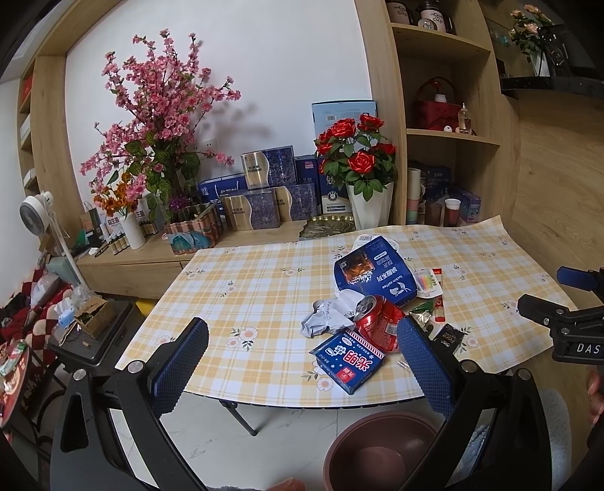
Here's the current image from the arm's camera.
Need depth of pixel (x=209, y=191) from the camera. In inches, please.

41.3

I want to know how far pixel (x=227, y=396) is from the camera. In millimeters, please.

327

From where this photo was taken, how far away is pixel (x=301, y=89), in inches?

33.9

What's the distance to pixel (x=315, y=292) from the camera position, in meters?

0.548

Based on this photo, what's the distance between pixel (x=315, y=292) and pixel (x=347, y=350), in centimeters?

21.6

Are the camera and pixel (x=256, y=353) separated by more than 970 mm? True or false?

False

